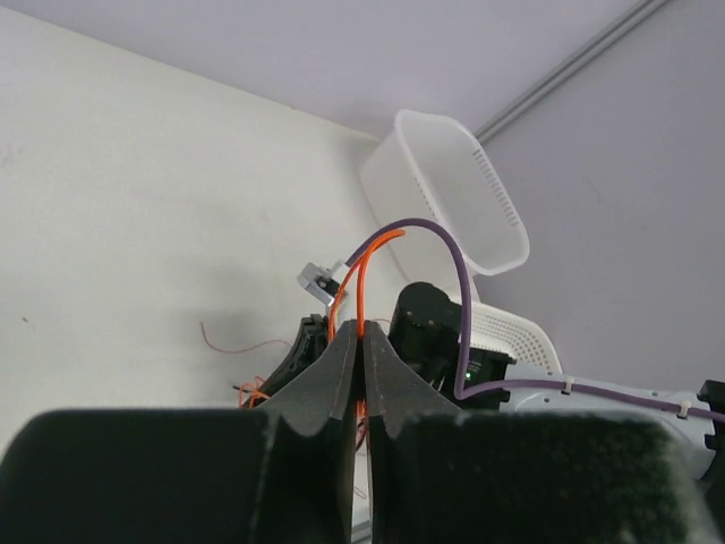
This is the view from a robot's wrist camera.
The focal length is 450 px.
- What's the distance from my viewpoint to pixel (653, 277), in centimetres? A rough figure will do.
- 79 centimetres.
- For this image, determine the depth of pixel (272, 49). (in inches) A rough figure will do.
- 28 inches.
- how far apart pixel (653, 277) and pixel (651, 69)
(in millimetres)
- 383 millimetres.
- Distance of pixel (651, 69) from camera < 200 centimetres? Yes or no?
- Yes.
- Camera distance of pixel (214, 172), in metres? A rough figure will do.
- 0.67 metres.
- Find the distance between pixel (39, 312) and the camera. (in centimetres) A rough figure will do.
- 45 centimetres.
